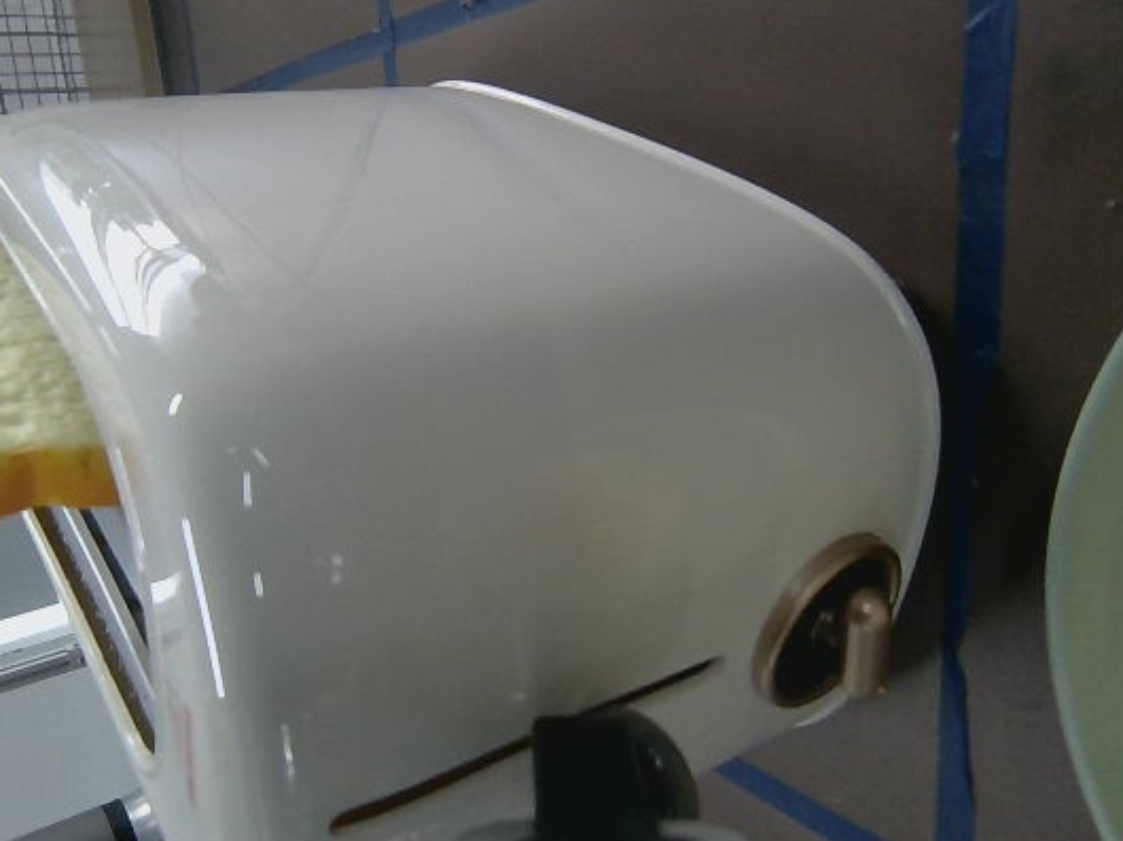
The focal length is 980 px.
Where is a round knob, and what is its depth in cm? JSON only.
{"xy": [833, 628], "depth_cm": 19.0}
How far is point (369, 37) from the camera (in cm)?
39.2
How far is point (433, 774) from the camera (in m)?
0.152
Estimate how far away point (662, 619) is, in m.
0.168
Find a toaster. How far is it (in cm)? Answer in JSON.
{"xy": [460, 403], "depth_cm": 15.0}
